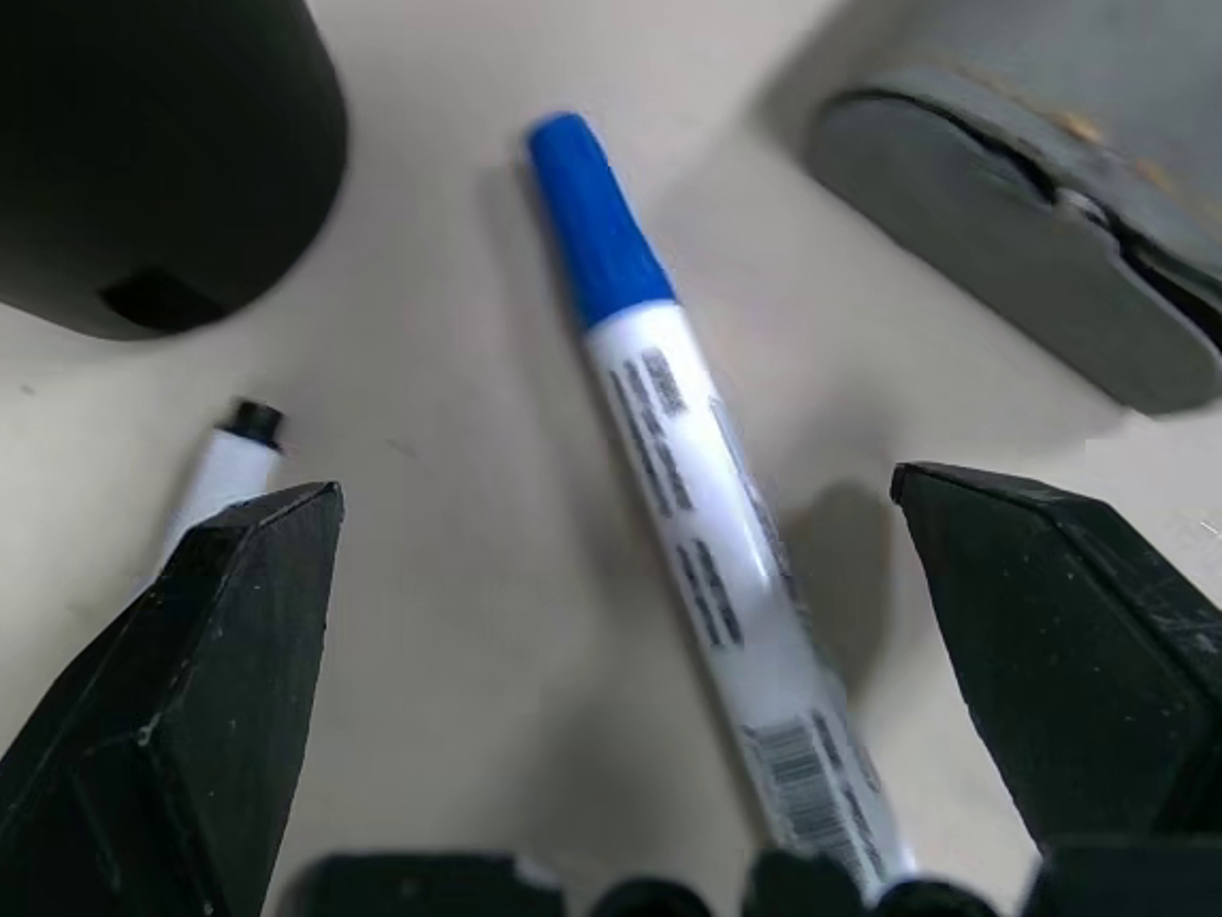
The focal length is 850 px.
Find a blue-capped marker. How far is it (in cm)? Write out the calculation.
Pixel: (694, 538)
Endpoints: (656, 530), (755, 491)
Span in the image = sqrt((755 - 656)^2 + (530 - 491)^2) = 106 px
Actual span ≈ 1.3 cm
Distance = focal length * actual span / span in the image = 850 * 1.3 / 106 = 10.4 cm
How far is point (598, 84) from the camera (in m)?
0.12
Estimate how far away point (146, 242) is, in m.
0.10
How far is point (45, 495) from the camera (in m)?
0.12
